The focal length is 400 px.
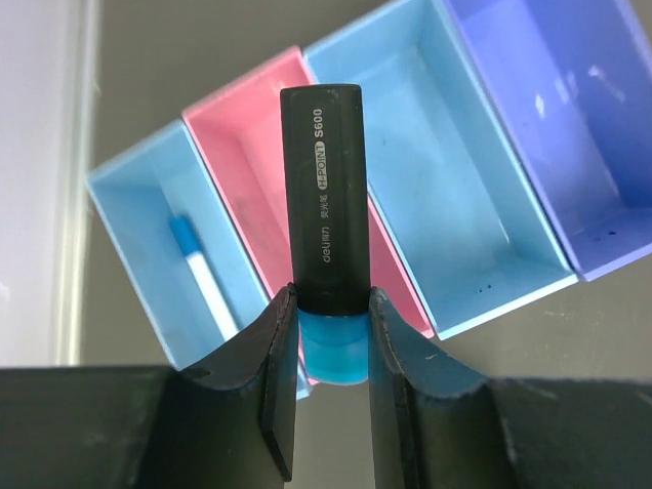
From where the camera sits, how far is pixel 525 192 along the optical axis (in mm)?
199

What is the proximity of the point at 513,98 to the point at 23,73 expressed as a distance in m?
0.372

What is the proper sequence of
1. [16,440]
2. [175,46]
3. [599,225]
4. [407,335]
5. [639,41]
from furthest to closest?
[175,46] → [599,225] → [639,41] → [407,335] → [16,440]

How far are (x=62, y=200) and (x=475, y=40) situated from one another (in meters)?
0.355

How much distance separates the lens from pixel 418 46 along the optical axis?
256 mm

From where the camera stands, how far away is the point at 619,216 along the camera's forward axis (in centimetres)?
24.7

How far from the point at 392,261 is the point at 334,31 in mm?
172

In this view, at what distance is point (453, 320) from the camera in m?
0.214

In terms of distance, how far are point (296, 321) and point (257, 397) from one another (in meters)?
0.057

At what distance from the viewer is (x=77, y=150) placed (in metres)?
0.332

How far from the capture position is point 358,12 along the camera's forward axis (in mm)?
272

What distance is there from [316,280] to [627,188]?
8.86 inches

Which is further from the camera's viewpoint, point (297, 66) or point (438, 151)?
point (438, 151)

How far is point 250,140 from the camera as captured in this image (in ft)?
0.923

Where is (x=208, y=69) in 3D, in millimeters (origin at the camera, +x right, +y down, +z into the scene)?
(-86, -128, 293)

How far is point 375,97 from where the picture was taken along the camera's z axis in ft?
0.886

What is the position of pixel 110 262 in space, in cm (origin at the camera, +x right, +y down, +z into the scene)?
(-17.3, 1.5, 32.1)

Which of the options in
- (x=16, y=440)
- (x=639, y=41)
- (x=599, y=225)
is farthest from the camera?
(x=599, y=225)

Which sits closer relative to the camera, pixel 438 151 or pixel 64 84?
pixel 438 151

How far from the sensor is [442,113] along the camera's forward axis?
0.264 meters

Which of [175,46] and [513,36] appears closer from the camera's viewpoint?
[513,36]

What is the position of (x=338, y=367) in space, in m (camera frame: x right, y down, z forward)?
(0.004, 0.040, 0.131)

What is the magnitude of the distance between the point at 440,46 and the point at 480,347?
196 mm
